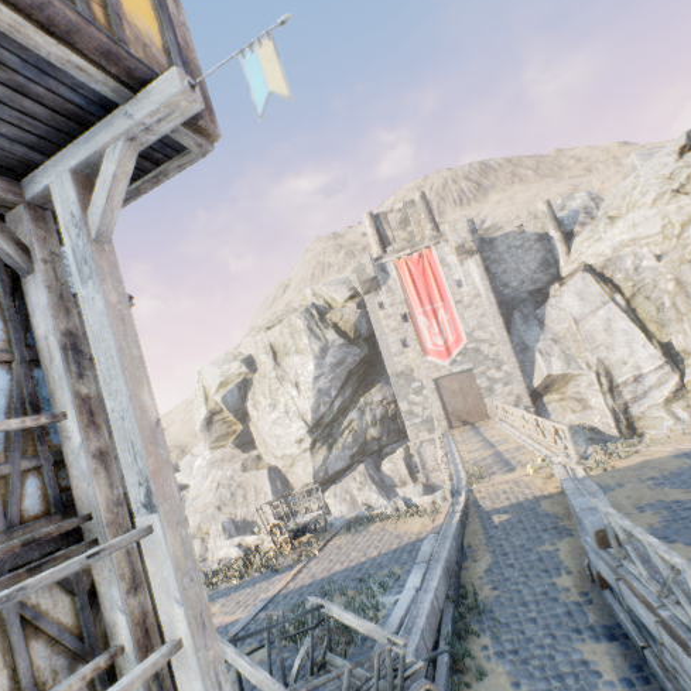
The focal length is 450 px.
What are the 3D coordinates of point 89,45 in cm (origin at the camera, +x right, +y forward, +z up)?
(-168, 295, 195)

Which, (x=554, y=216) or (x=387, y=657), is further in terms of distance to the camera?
(x=554, y=216)

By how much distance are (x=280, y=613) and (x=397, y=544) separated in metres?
3.93

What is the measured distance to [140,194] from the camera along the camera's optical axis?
15.0 ft

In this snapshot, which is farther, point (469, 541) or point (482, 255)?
point (482, 255)

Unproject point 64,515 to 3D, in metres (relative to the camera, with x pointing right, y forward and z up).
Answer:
(-2.31, 3.51, -1.39)

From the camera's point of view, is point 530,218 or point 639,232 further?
point 530,218

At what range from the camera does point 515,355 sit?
35.5 metres

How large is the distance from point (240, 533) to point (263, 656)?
2714 centimetres

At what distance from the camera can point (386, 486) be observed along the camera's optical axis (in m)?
33.9

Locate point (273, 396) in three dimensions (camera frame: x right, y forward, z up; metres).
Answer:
(-6.16, 37.76, -4.38)

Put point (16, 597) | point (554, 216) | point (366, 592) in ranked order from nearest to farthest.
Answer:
1. point (16, 597)
2. point (366, 592)
3. point (554, 216)

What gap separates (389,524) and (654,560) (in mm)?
9313

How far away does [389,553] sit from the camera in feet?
40.2

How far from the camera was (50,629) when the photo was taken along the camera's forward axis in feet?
10.3

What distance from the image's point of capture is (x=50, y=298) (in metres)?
3.72

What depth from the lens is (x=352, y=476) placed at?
34.8 meters

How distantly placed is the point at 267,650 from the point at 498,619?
19.4ft

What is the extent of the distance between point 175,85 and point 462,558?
12590mm

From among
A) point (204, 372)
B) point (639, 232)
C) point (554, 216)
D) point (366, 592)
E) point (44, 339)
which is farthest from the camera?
point (204, 372)

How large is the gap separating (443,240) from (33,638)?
34.8 meters

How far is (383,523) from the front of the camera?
49.8ft

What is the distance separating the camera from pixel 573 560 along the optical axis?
10.9 meters
